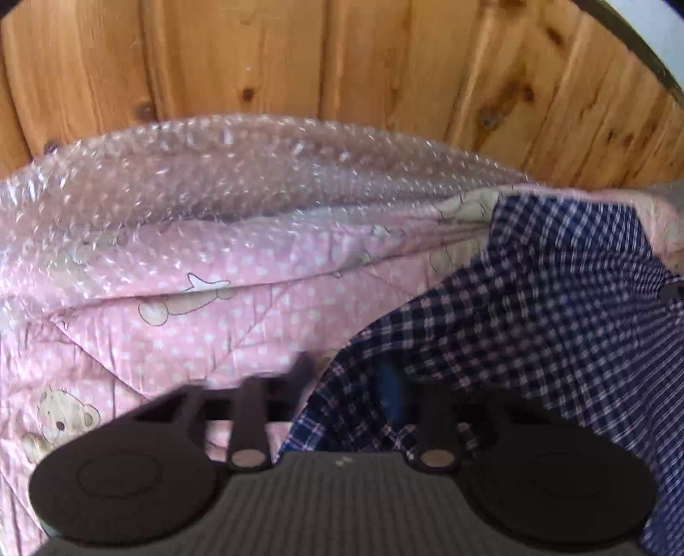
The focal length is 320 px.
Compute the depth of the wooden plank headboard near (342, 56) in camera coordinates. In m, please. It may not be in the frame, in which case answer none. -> around 0.139 meters
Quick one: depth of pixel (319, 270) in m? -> around 0.159 meters
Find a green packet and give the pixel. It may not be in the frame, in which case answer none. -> none
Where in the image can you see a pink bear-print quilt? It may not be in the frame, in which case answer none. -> (193, 334)
